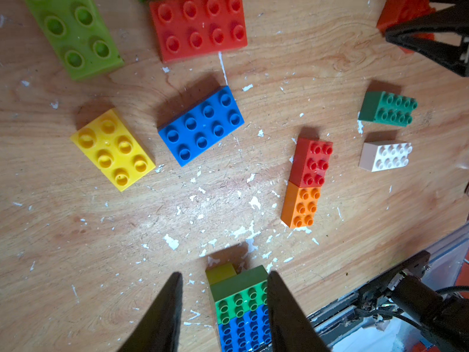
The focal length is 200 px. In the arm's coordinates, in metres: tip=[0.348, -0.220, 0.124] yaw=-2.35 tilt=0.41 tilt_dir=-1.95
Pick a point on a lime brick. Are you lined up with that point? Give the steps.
Lime brick: pixel (77, 36)
Going straight down, the gripper lands at: (183, 194)
Gap right in the picture ~ -0.057 m
Gap up in the picture ~ 0.112 m
Picture right, in the arm's axes = (cos(yaw), sin(yaw)) = (cos(-2.35), sin(-2.35)) = (-0.703, -0.711)
Picture up, in the arm's axes = (-sin(yaw), cos(yaw)) = (0.711, -0.703)
Move = gap right * picture right + gap up * picture up = -0.057 * (-0.703, -0.711) + 0.112 * (0.711, -0.703) = (0.120, -0.038) m
New position = tip + move = (0.348, -0.220) + (0.120, -0.038) = (0.468, -0.258) m
Length of the move = sqrt(0.120**2 + (-0.038)**2) = 0.126 m
Lined up (within 0.02 m)? 0.126 >= 0.02, so no
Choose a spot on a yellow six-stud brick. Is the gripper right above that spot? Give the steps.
Yellow six-stud brick: pixel (112, 149)
Going straight down, the gripper lands at: (183, 194)
Gap right in the picture ~ -0.050 m
Gap up in the picture ~ 0.049 m
Picture right, in the arm's axes = (cos(yaw), sin(yaw)) = (cos(-2.35), sin(-2.35)) = (-0.703, -0.711)
Picture up, in the arm's axes = (-sin(yaw), cos(yaw)) = (0.711, -0.703)
Move = gap right * picture right + gap up * picture up = -0.050 * (-0.703, -0.711) + 0.049 * (0.711, -0.703) = (0.070, 0.001) m
New position = tip + move = (0.348, -0.220) + (0.070, 0.001) = (0.418, -0.219) m
Length of the move = sqrt(0.070**2 + 0.001**2) = 0.070 m
Lined up (within 0.02 m)? 0.070 >= 0.02, so no
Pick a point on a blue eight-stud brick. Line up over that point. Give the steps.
Blue eight-stud brick: pixel (202, 125)
Going straight down, the gripper lands at: (183, 194)
Gap right in the picture ~ 0.015 m
Gap up in the picture ~ 0.061 m
Picture right, in the arm's axes = (cos(yaw), sin(yaw)) = (cos(-2.35), sin(-2.35)) = (-0.703, -0.711)
Picture up, in the arm's axes = (-sin(yaw), cos(yaw)) = (0.711, -0.703)
Move = gap right * picture right + gap up * picture up = 0.015 * (-0.703, -0.711) + 0.061 * (0.711, -0.703) = (0.033, -0.054) m
New position = tip + move = (0.348, -0.220) + (0.033, -0.054) = (0.381, -0.274) m
Length of the move = sqrt(0.033**2 + (-0.054)**2) = 0.063 m
Lined up to begin with (within 0.02 m)? 0.063 >= 0.02, so no
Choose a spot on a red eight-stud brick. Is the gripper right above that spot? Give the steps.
Red eight-stud brick: pixel (199, 27)
Going straight down, the gripper lands at: (183, 194)
Gap right in the picture ~ 0.015 m
Gap up in the picture ~ 0.123 m
Picture right, in the arm's axes = (cos(yaw), sin(yaw)) = (cos(-2.35), sin(-2.35)) = (-0.703, -0.711)
Picture up, in the arm's axes = (-sin(yaw), cos(yaw)) = (0.711, -0.703)
Move = gap right * picture right + gap up * picture up = 0.015 * (-0.703, -0.711) + 0.123 * (0.711, -0.703) = (0.077, -0.097) m
New position = tip + move = (0.348, -0.220) + (0.077, -0.097) = (0.425, -0.317) m
Length of the move = sqrt(0.077**2 + (-0.097)**2) = 0.124 m
Lined up (within 0.02 m)? 0.124 >= 0.02, so no
